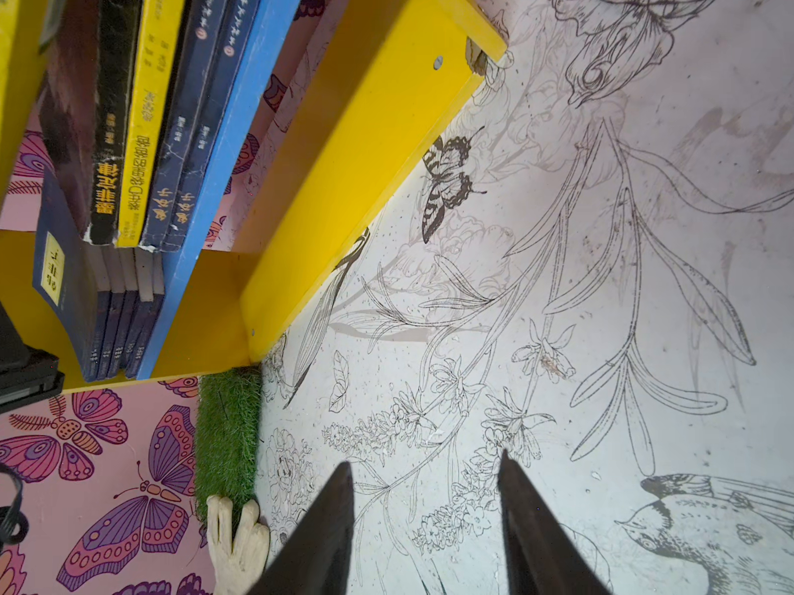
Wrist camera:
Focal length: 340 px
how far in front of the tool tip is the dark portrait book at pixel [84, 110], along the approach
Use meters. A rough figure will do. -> That'd be 0.14 m.
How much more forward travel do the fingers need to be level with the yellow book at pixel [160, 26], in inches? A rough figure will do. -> That'd be 5 in.
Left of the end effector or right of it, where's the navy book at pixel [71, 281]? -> From what I can see, left.
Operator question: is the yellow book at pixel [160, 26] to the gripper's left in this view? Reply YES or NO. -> YES.
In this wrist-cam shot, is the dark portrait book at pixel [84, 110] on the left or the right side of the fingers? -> From what I can see, left.
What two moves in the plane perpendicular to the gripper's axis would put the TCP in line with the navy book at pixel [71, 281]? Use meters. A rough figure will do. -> It's 0.35 m to the left and 0.06 m down.
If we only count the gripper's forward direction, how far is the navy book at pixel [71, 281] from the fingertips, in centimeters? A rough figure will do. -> About 24 cm, forward only.
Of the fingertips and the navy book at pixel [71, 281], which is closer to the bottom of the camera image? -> The fingertips are closer to the bottom edge than the navy book at pixel [71, 281].
